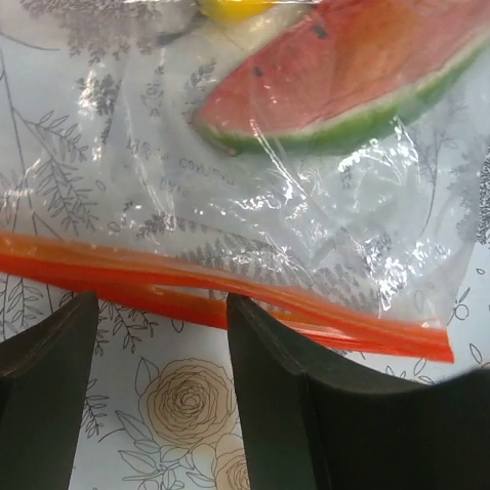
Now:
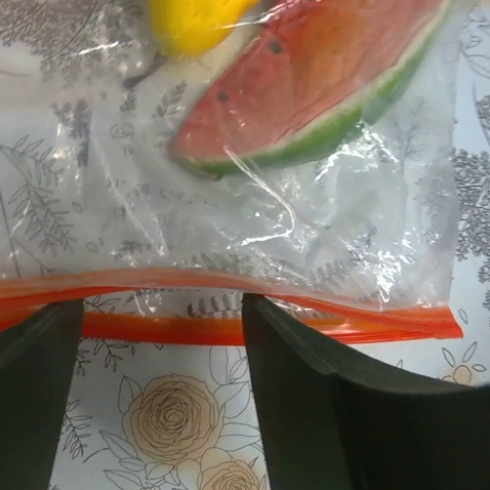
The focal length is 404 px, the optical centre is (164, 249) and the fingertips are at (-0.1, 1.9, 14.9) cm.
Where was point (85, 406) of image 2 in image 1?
[102, 386]
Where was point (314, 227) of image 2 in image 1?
[328, 225]
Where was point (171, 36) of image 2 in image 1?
[215, 0]
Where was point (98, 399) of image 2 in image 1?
[116, 380]
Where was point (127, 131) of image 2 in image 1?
[155, 90]
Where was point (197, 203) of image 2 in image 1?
[214, 178]
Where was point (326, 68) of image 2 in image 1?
[368, 61]
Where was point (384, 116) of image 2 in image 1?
[419, 118]
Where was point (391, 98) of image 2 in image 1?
[428, 102]
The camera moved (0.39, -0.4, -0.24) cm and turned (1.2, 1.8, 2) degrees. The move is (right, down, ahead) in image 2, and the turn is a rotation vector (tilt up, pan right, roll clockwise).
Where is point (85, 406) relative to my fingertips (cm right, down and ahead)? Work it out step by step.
Same point in image 1: (102, 386)
Lens distortion: small
Corrected for the turn = (102, 386) rotated by (-1.2, -1.8, -2) degrees = (93, 399)
Parallax in x = 93 - 85 = 8 px, too small to triangulate
Estimated depth: about 16.5 cm
Right of the camera = (x - centre x) * depth / focal length = (85 - 164) * 16.5 / 404 = -3.2 cm
Down from the camera = (y - centre y) * depth / focal length = (406 - 249) * 16.5 / 404 = 6.4 cm
Offset = (right, down, depth) - fingertips = (-3.2, 6.4, 16.5) - (-0.1, 1.9, 14.9) = (-3.1, 4.5, 1.6) cm
Is that point where the fingertips would close? no
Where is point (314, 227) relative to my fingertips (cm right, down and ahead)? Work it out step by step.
Same point in image 1: (328, 225)
Lens distortion: small
Corrected for the turn = (328, 225) rotated by (-1.2, -1.8, -2) degrees = (312, 228)
Parallax in x = 312 - 314 = -2 px, too small to triangulate
Estimated depth: about 17.2 cm
Right of the camera = (x - centre x) * depth / focal length = (314 - 164) * 17.2 / 404 = 6.4 cm
Down from the camera = (y - centre y) * depth / focal length = (227 - 249) * 17.2 / 404 = -0.9 cm
Offset = (right, down, depth) - fingertips = (6.4, -0.9, 17.2) - (-0.1, 1.9, 14.9) = (6.5, -2.8, 2.3) cm
Is that point where the fingertips would close? no
